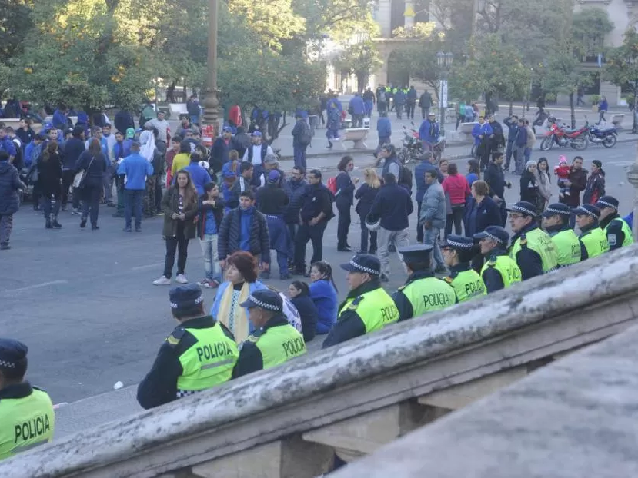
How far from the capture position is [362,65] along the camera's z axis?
54867 millimetres

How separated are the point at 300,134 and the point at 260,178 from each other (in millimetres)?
8685

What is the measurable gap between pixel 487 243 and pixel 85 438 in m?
5.89

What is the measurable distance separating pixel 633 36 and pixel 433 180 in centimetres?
3067

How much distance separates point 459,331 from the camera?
10.1 feet

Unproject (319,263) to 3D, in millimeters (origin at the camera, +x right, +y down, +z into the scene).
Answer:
(7, 237, 10180)

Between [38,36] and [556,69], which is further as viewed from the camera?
[556,69]

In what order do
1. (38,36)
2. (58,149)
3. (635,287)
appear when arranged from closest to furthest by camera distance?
(635,287), (58,149), (38,36)

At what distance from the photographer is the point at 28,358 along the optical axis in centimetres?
1041

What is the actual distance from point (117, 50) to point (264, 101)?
3873 mm

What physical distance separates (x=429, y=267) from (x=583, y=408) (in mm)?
6287

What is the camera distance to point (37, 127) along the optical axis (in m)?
25.9

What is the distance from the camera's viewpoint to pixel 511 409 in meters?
1.66

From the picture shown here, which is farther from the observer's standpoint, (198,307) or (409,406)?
(198,307)

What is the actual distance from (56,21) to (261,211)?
14.1 meters

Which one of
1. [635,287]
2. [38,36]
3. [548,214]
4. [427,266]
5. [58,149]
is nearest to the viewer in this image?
[635,287]

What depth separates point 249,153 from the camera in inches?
802

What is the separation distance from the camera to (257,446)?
328 centimetres

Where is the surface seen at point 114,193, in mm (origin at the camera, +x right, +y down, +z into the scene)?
(-4476, -1001, 22725)

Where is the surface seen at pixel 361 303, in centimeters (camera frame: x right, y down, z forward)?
(28, 42, 687)

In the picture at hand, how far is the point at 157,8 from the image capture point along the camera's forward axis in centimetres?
2988

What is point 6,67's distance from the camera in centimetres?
2719

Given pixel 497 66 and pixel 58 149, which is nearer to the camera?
pixel 58 149
